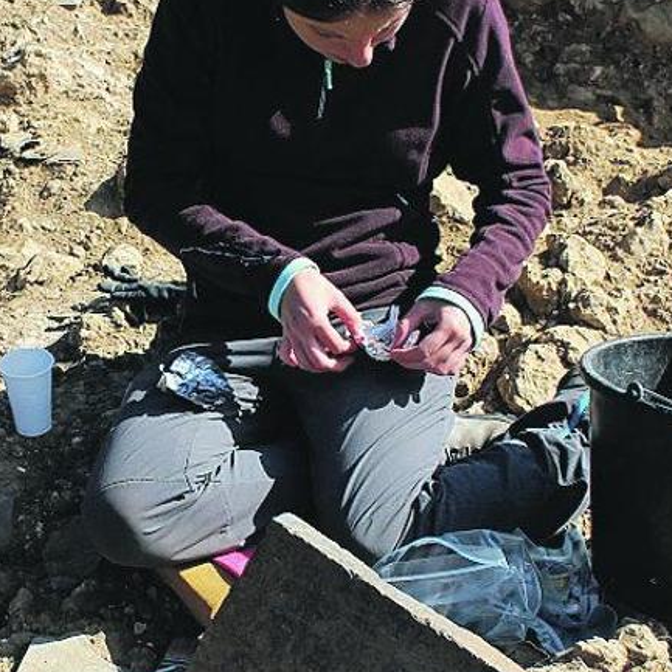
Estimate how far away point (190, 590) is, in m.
2.836
